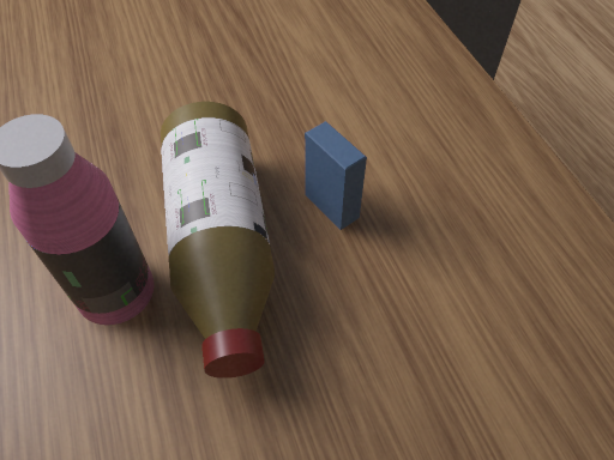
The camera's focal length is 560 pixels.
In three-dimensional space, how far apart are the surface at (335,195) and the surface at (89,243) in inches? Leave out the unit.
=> 5.7
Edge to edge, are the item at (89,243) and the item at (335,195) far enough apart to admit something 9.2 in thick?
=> no
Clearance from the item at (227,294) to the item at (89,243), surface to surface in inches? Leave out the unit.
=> 0.6
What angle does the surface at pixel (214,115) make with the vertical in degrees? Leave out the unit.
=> 72
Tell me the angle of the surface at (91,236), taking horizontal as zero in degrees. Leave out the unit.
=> 90
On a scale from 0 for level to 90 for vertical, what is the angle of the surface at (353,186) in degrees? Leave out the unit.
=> 90
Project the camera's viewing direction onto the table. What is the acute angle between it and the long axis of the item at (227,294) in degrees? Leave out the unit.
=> 11
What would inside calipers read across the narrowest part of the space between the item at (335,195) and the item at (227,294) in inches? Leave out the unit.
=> 1.2
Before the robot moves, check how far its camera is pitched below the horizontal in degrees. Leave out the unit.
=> 55
